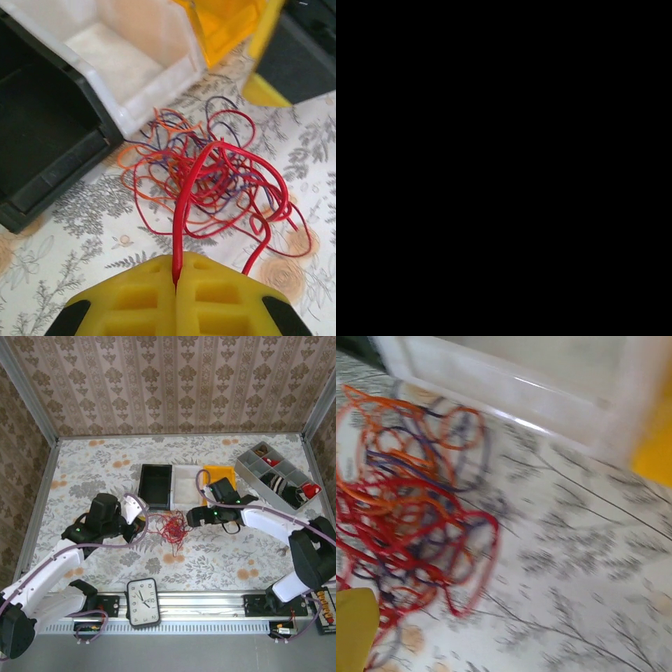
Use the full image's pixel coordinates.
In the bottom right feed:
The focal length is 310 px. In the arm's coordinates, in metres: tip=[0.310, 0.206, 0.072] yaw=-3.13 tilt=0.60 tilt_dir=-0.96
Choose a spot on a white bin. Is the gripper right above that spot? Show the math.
White bin: at (505, 382)
Where the gripper would land: (569, 560)
Error right in the picture ≈ -0.016 m
Error up in the picture ≈ 0.079 m
Picture right, in the arm's axes = (cos(yaw), sin(yaw)) = (cos(-3.13), sin(-3.13)) = (-1.000, -0.012)
Picture up, in the arm's axes = (-sin(yaw), cos(yaw)) = (0.012, -1.000)
Move = error right × picture right + error up × picture up = -0.016 × (-1.000, -0.012) + 0.079 × (0.012, -1.000) = (0.017, -0.079) m
Target = tip + move = (0.310, 0.206) + (0.017, -0.079) = (0.327, 0.127) m
Distance to move = √(0.017² + (-0.079)²) = 0.081 m
Lined up (within 0.02 m)? 0.081 ≥ 0.02, so no
